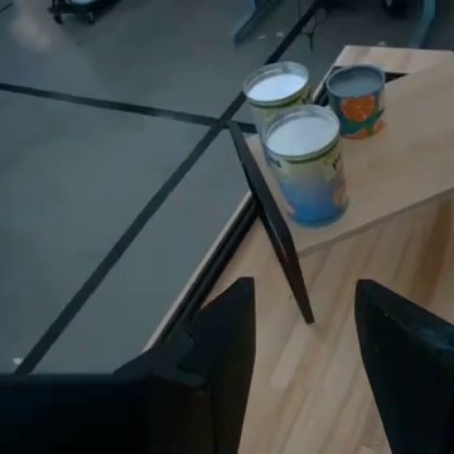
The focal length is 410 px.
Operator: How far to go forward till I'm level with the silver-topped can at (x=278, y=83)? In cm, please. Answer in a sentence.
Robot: Along where the gripper points, the separation between its tips and the silver-topped can at (x=278, y=83) is 33.4 cm.
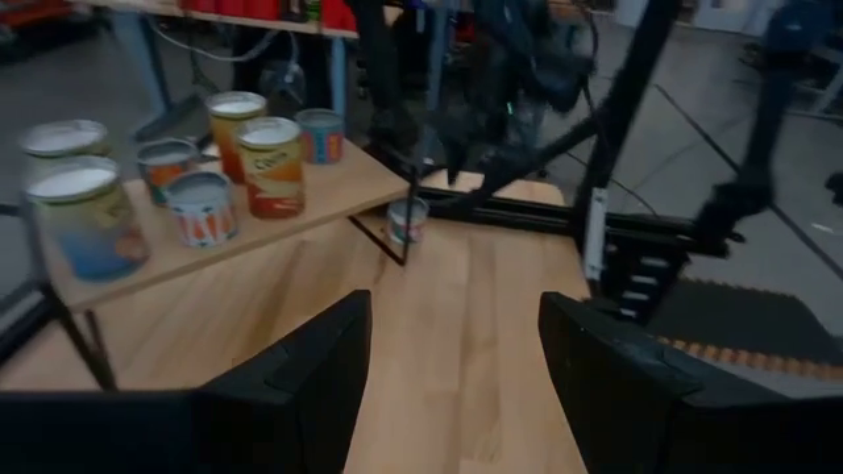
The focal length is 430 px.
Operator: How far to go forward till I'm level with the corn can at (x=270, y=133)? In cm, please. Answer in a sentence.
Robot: Along where the gripper points, the separation between its tips and the corn can at (x=270, y=133) is 38.0 cm.
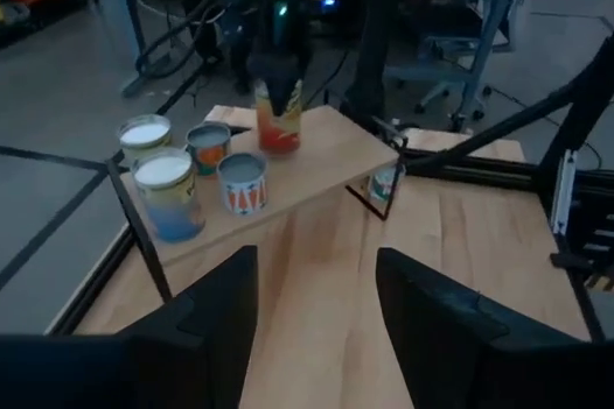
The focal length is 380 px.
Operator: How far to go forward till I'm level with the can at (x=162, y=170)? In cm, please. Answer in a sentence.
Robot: Along where the gripper points, the separation between its tips and the can at (x=162, y=170) is 31.5 cm.
